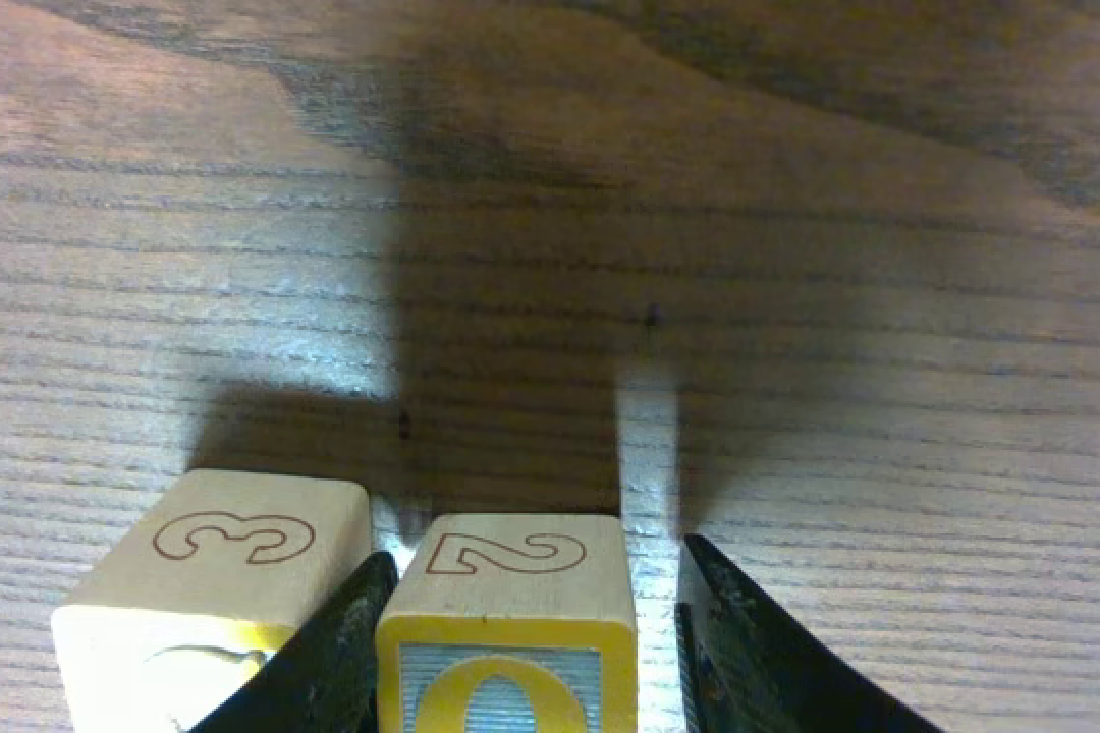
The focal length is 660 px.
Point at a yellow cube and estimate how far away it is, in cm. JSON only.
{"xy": [510, 630], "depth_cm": 7.4}
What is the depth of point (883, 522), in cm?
10.1
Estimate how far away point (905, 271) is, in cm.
8.7
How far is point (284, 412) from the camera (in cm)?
9.7
